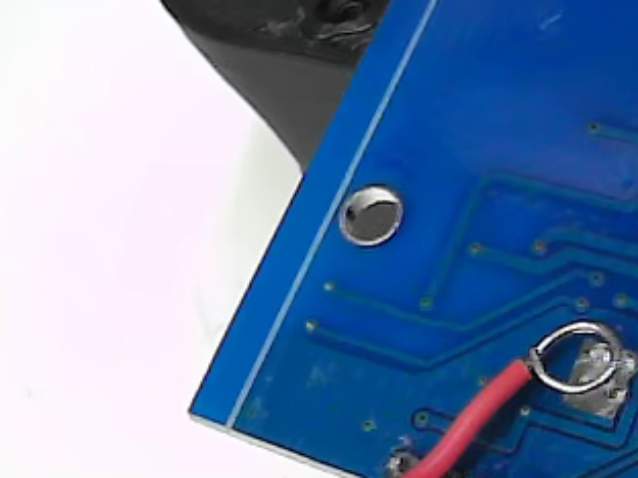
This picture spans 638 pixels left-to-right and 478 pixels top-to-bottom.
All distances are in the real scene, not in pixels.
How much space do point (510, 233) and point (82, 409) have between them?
133mm

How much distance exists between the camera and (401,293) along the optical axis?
0.551 ft

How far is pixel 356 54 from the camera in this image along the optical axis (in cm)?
19.0

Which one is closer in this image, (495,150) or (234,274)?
(495,150)

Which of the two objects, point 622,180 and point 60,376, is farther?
point 60,376

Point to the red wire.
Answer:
(467, 429)

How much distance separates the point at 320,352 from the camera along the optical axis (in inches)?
6.64

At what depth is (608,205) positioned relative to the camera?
163mm

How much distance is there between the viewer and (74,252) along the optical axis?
29.2 centimetres

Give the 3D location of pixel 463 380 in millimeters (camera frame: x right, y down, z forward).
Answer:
(16, 16, 161)

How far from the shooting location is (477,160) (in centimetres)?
17.2

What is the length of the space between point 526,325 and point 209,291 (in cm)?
12.4

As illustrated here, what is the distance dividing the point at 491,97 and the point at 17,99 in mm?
169

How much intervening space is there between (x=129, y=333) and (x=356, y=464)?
0.124 m

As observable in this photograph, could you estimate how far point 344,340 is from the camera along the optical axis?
6.63 inches

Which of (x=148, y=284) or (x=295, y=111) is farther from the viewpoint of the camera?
(x=148, y=284)

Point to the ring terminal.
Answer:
[612,352]

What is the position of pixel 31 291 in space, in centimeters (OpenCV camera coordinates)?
(-6.0, 1.1, 29.2)

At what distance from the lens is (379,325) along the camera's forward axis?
0.167m
